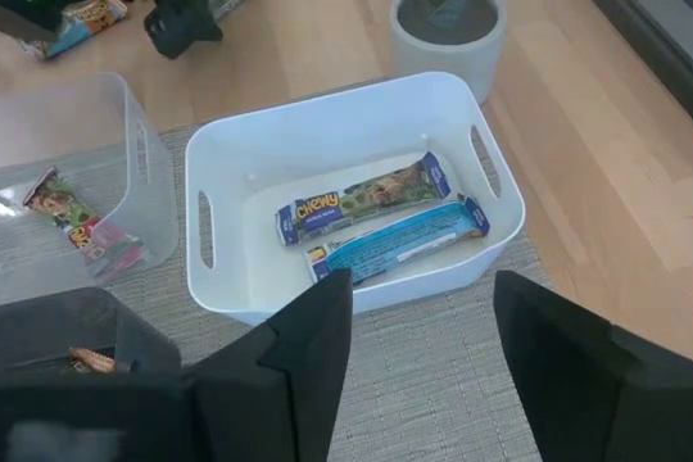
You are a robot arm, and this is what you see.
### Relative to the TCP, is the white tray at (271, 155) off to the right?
no

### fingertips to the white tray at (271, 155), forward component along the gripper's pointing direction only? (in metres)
0.224

